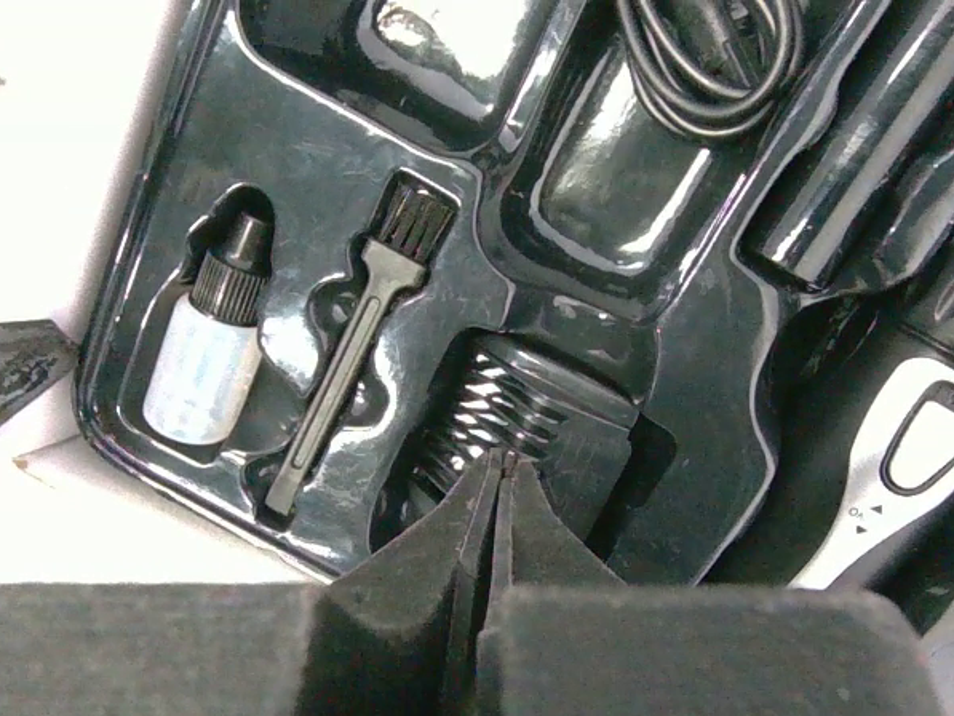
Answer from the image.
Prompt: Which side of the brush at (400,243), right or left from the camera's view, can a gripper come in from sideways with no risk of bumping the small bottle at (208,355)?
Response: Right

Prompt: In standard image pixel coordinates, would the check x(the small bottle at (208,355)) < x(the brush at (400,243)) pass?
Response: Yes

